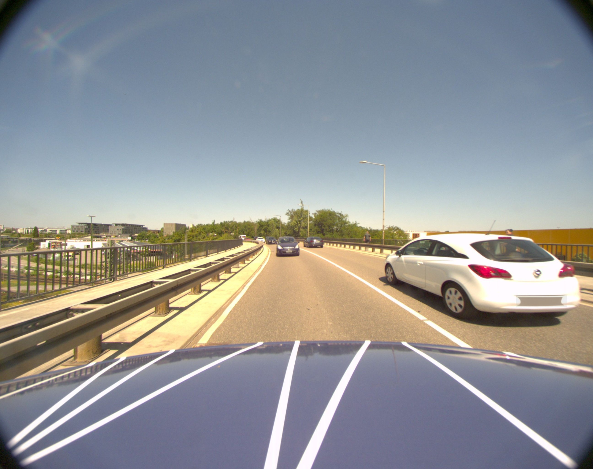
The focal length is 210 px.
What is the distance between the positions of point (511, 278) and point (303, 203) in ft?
181

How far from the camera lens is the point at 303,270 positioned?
32.2ft

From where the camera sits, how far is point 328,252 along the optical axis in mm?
19773

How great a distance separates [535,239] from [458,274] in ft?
384

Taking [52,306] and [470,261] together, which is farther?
[52,306]

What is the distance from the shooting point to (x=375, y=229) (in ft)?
189

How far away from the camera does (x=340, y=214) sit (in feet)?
168

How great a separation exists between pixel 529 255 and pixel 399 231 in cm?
5707

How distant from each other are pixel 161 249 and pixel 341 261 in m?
9.39

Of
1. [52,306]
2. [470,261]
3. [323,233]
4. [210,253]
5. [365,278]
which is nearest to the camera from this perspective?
[470,261]

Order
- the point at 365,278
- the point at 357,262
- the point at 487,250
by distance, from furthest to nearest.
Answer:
the point at 357,262, the point at 365,278, the point at 487,250

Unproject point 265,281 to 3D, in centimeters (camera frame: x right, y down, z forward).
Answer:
(-119, 163, 762)

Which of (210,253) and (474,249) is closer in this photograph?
(474,249)

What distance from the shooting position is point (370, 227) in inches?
2294

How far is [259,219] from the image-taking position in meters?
76.3

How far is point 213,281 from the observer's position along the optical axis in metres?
5.35

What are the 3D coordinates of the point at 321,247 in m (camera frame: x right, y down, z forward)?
(2.88, 1.25, 24.92)

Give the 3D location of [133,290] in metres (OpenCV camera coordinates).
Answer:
(-4.42, 1.45, 5.61)

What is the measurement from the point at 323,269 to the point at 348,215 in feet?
145

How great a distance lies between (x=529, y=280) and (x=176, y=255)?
1066 cm

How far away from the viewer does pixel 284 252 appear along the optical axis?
1489 centimetres

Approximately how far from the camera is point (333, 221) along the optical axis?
49147 millimetres

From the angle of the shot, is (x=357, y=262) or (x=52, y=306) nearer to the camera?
(x=52, y=306)
